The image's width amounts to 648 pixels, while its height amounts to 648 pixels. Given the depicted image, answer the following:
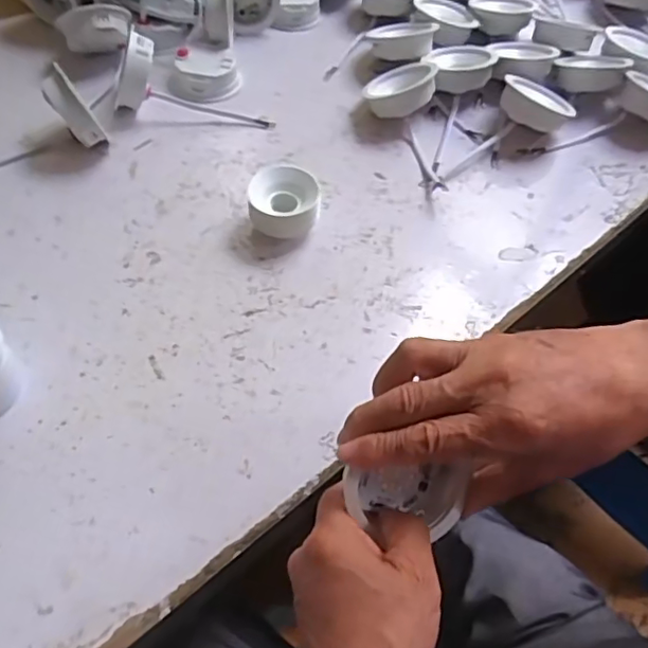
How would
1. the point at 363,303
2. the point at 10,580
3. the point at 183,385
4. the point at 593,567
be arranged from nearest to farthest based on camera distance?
the point at 10,580 < the point at 183,385 < the point at 363,303 < the point at 593,567

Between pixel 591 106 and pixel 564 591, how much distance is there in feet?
1.530

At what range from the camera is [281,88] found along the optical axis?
24.97 inches

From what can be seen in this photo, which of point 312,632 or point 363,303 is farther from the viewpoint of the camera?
point 363,303

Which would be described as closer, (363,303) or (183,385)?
(183,385)

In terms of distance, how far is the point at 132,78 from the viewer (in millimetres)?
572

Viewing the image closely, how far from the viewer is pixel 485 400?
0.893 ft

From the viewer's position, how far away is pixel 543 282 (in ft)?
1.673

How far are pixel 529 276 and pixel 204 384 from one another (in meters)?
0.282

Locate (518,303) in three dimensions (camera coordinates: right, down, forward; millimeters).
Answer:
(155, -14, 491)

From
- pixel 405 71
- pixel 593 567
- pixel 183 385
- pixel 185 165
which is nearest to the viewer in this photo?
pixel 183 385

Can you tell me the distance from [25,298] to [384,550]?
1.109ft

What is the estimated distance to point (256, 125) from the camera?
0.599 m

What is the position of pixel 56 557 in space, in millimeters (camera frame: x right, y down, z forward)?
(-162, 142, 345)

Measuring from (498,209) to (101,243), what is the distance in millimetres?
346

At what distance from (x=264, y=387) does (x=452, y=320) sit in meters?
0.159

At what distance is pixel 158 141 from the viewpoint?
578 millimetres

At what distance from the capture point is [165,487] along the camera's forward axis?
0.376 meters

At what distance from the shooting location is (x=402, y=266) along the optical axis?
0.503m

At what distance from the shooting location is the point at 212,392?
422mm

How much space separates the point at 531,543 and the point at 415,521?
0.880ft

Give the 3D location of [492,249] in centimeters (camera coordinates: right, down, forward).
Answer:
(14.3, -6.1, 52.5)
